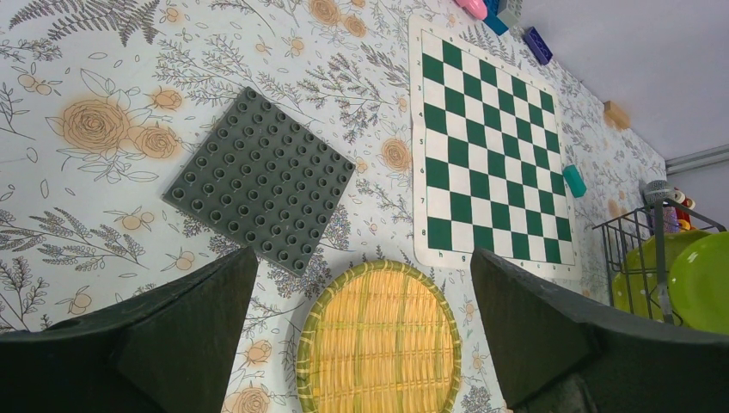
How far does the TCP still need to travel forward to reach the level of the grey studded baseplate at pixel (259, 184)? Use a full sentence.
To be level with the grey studded baseplate at pixel (259, 184), the gripper must still advance 5.5 inches.
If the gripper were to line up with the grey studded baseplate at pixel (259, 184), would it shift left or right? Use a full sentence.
To line up with the grey studded baseplate at pixel (259, 184), the gripper must shift left.
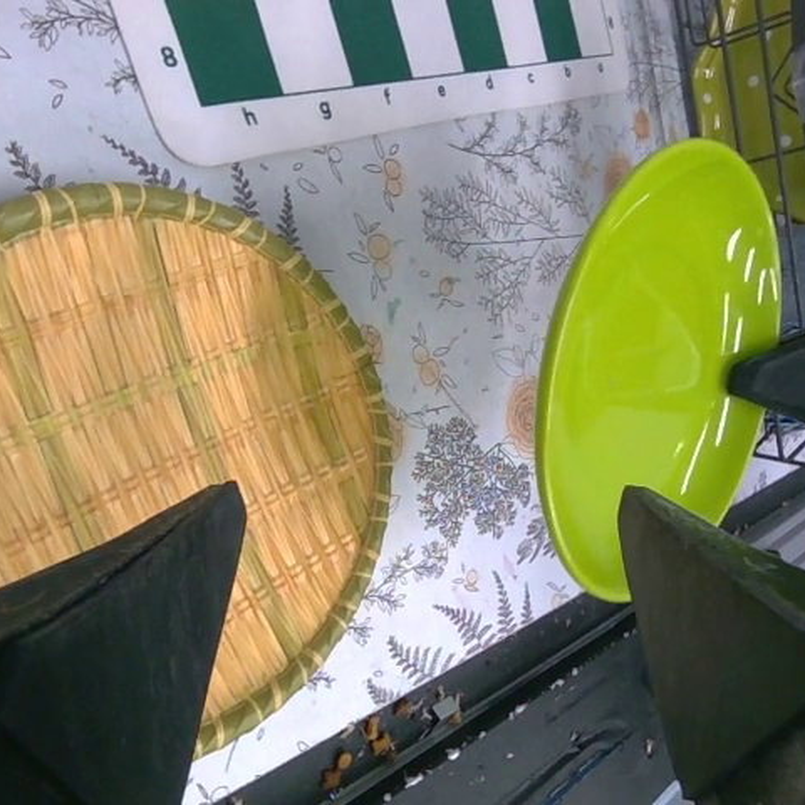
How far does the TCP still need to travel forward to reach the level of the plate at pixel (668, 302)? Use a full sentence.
To be level with the plate at pixel (668, 302), the gripper must still advance 4.3 inches.
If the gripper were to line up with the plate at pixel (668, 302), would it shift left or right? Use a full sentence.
To line up with the plate at pixel (668, 302), the gripper must shift right.
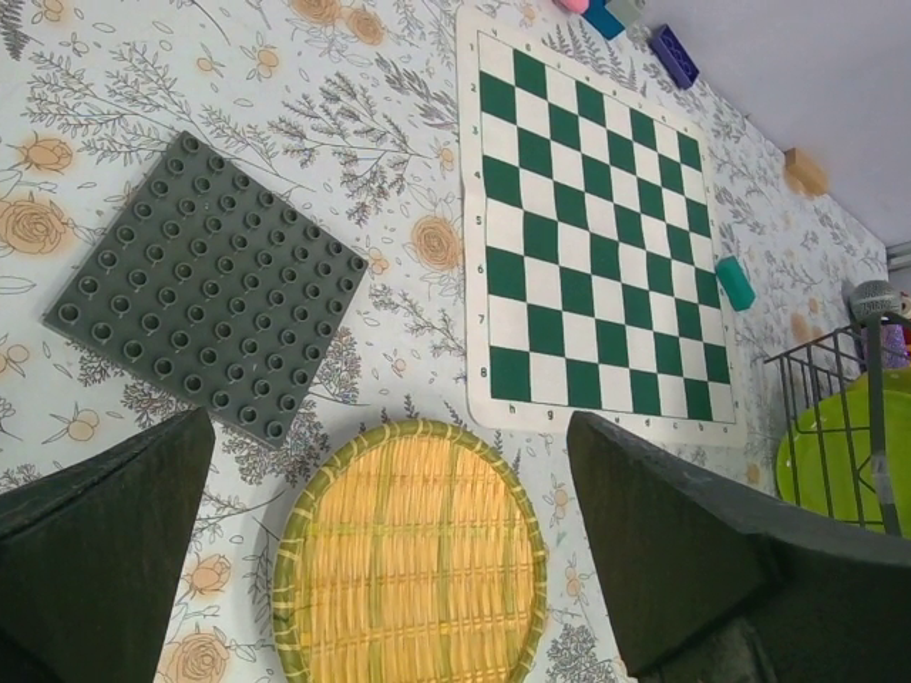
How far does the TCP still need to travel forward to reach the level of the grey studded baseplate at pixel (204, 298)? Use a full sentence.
To be level with the grey studded baseplate at pixel (204, 298), the gripper must still advance 5.5 inches.
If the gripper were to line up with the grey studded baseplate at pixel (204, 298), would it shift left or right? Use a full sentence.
To line up with the grey studded baseplate at pixel (204, 298), the gripper must shift left.
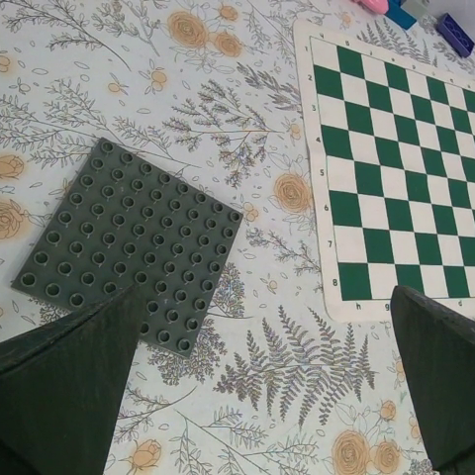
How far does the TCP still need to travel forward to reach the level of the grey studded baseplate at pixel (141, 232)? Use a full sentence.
To be level with the grey studded baseplate at pixel (141, 232), the gripper must still advance 5.0 inches.
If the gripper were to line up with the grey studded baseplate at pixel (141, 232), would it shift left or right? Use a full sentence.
To line up with the grey studded baseplate at pixel (141, 232), the gripper must shift left.
